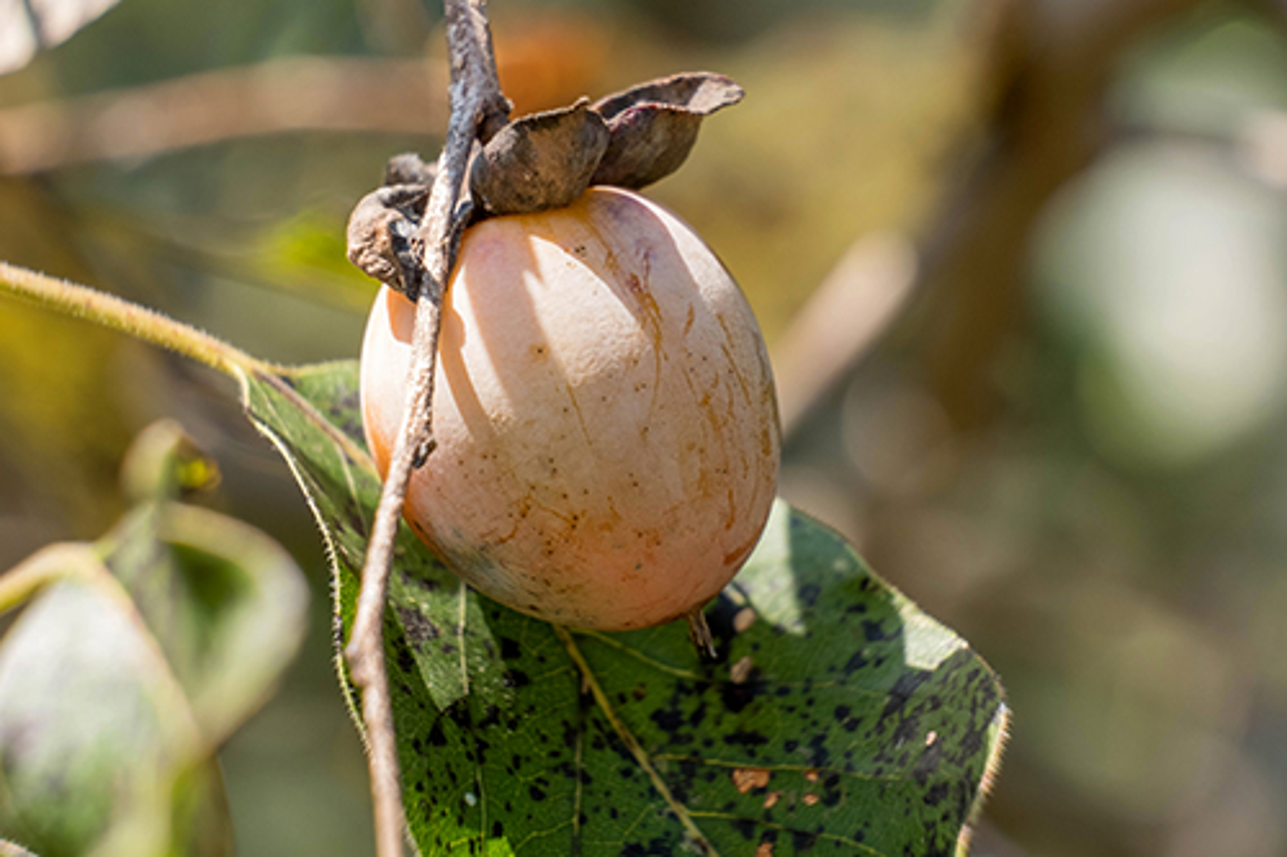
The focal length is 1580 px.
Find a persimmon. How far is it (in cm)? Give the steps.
Location: (588, 415)
Edge pixels: (536, 214), (639, 626)
Size in pixels = √((639 - 536)² + (626 - 214)²) = 425 px
Real size ≈ 3.3 cm
Depth = focal length · real size / size in pixels = 1580 · 3.3 / 425 = 12.3 cm
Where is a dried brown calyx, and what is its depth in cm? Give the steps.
Location: (544, 165)
Edge pixels: (348, 243), (740, 88)
Size in pixels = √((740 - 348)² + (243 - 88)²) = 422 px
Real size ≈ 3.4 cm
Depth = focal length · real size / size in pixels = 1580 · 3.4 / 422 = 12.7 cm
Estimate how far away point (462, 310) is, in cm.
12.3
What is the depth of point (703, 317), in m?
0.125
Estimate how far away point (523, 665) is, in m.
0.140
